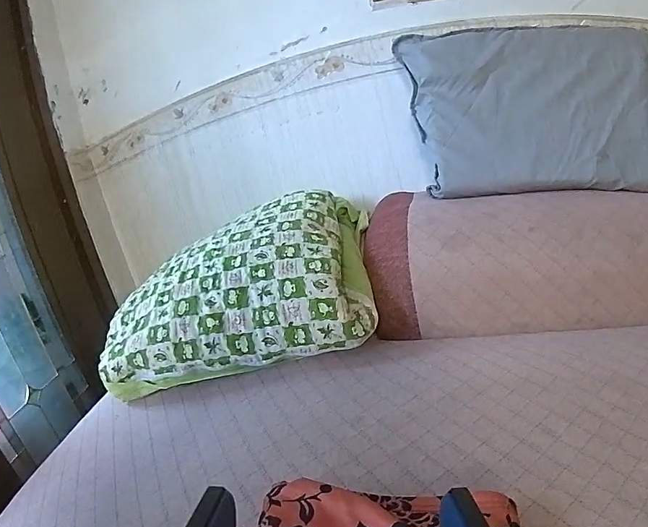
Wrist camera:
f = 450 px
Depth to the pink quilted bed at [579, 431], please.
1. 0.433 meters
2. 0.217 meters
1. 0.433 meters
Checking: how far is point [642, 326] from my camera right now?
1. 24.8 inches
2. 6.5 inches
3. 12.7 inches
1. 24.8 inches
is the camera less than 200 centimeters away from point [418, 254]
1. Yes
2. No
1. Yes
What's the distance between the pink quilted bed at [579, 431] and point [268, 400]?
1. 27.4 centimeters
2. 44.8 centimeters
2. 44.8 centimeters
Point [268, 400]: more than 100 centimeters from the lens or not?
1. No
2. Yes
1. No
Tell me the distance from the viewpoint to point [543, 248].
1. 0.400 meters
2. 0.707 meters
2. 0.707 meters
